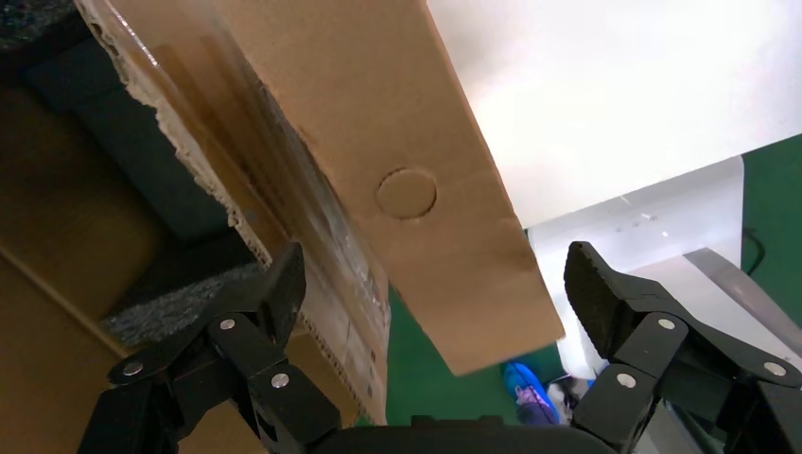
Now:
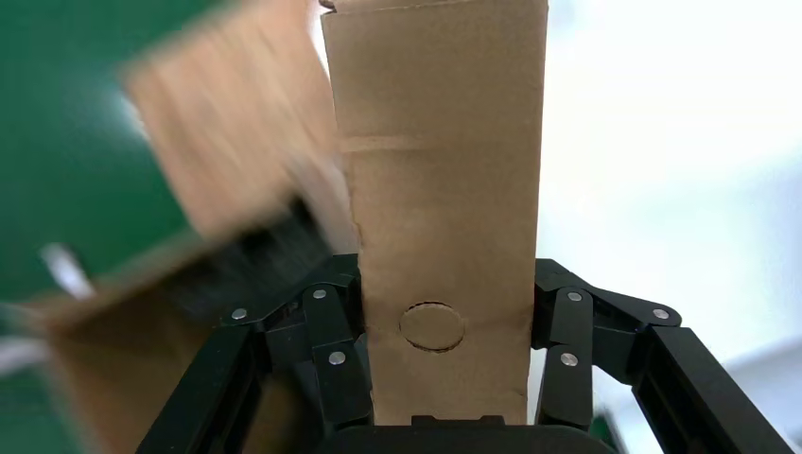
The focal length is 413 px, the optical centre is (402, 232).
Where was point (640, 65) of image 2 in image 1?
out of view
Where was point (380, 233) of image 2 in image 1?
moved
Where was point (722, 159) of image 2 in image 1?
out of view
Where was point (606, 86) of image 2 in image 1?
out of view
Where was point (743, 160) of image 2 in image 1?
out of view
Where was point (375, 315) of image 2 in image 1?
moved
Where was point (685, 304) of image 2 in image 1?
[649, 94]
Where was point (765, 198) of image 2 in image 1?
out of view
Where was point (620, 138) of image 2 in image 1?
out of view
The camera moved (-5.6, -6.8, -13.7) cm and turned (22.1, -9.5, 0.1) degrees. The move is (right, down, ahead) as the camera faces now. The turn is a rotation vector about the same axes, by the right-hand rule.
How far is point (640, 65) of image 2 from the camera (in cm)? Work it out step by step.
Match in image 1: out of view, so can't triangulate
Depth by eye ~ 41.5 cm
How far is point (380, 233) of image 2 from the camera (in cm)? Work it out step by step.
Match in image 1: it moved, so can't triangulate
Depth by eye ~ 12.2 cm
